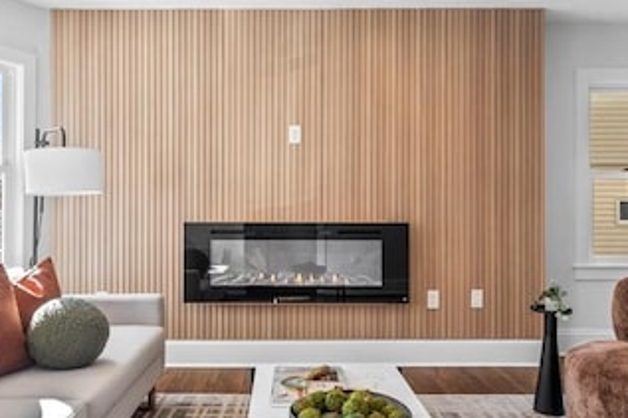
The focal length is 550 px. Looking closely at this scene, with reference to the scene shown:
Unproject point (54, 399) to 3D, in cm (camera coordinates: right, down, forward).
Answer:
(-90, 66, 187)

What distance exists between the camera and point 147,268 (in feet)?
12.3

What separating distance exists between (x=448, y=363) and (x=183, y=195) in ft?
7.04

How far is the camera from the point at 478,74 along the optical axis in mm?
3844

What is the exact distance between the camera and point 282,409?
1.98m

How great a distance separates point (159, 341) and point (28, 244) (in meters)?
1.52

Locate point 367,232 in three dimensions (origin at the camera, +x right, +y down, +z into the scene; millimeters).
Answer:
(356, 163, 3804)

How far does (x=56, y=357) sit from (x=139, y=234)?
1659 mm

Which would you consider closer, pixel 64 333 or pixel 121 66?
pixel 64 333

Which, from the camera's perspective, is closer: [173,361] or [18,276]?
[18,276]

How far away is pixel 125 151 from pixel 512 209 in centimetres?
269

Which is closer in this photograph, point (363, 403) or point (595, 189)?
point (363, 403)

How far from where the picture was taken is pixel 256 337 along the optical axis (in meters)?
3.79

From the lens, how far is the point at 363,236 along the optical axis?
381cm

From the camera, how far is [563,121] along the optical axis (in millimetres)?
4195

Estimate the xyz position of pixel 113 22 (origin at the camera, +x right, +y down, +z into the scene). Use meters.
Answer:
(-1.38, -1.28, 3.73)

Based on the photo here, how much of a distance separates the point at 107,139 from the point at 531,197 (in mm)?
2946

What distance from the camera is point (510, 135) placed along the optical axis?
3866mm

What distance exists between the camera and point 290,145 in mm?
3801

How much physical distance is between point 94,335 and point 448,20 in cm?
302

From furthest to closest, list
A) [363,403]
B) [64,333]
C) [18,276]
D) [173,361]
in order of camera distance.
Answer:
1. [173,361]
2. [18,276]
3. [64,333]
4. [363,403]

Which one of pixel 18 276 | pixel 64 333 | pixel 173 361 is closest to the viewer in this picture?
pixel 64 333

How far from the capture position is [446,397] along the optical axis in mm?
3157
